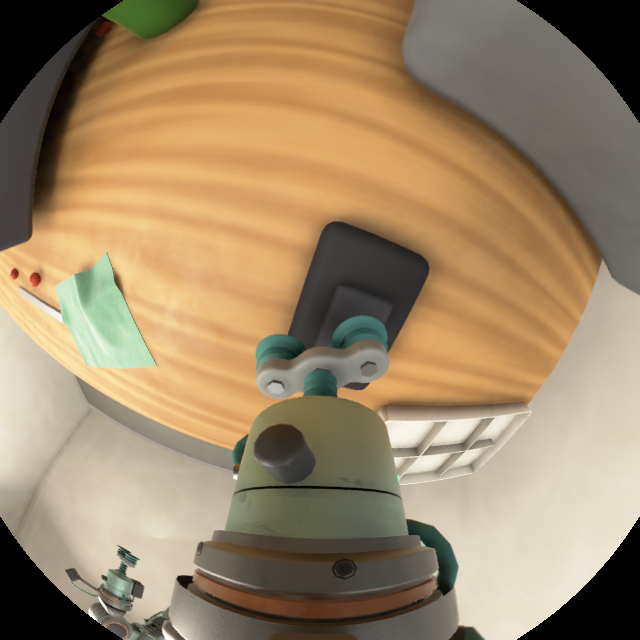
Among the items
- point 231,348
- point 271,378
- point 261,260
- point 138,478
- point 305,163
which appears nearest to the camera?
point 271,378

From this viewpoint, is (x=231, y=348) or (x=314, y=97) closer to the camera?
(x=314, y=97)

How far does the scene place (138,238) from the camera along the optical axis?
0.547 feet

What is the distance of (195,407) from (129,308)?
0.526 feet

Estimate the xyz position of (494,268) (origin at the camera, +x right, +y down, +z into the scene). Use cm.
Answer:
(17.5, -5.2, 17.5)

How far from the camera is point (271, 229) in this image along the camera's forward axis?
169mm

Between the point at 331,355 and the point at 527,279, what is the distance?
249mm

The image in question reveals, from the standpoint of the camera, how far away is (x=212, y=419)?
0.278m

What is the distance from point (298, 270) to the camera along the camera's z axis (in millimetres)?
184

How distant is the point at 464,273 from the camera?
180mm

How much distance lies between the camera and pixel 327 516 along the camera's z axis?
0.109 feet

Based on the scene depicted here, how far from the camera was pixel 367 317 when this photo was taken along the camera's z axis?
0.123 meters

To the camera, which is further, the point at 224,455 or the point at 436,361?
the point at 224,455

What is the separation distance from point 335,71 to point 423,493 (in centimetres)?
189.4

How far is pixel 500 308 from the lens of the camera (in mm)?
194

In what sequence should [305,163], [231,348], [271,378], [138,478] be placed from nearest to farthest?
[271,378] < [305,163] < [231,348] < [138,478]

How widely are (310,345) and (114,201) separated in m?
0.260

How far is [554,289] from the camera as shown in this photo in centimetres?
17.9

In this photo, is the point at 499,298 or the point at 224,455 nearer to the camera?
the point at 499,298

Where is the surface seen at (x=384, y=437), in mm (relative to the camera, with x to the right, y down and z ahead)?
(20, 36, 61)

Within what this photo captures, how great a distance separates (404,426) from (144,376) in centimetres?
37.3

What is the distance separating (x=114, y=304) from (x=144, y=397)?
16.6cm

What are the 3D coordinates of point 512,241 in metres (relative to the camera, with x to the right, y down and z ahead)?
(0.196, -0.080, 0.161)
